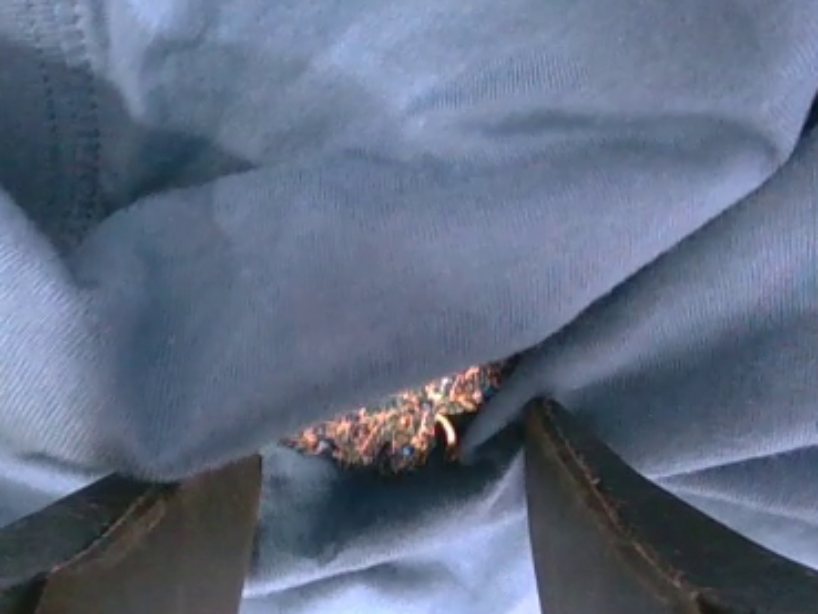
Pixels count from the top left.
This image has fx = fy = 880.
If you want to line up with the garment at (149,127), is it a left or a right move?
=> left
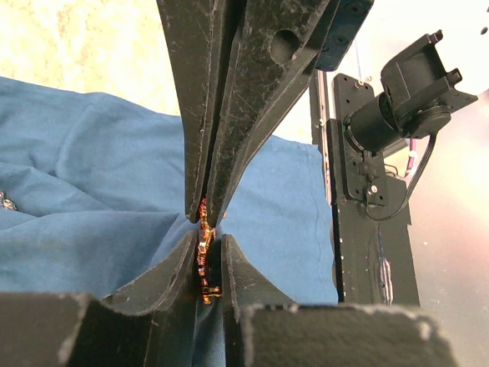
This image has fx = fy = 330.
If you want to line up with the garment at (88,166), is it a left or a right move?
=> left
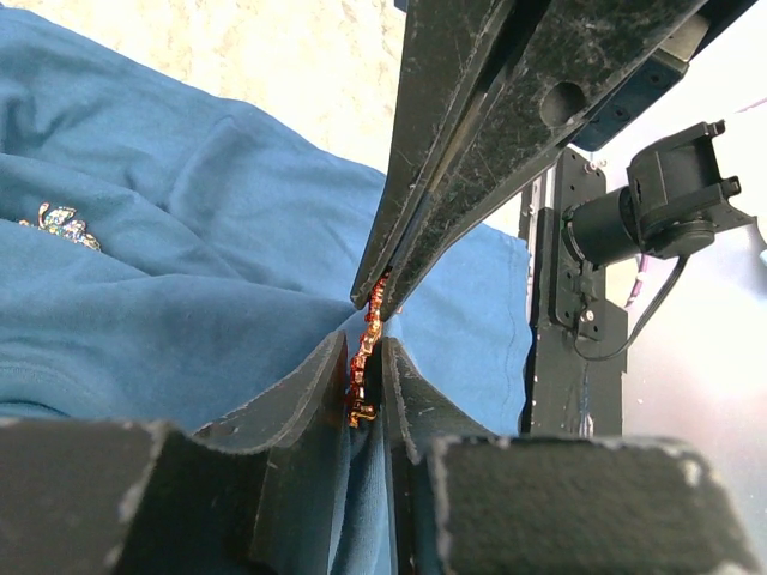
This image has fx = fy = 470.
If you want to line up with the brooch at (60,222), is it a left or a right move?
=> left
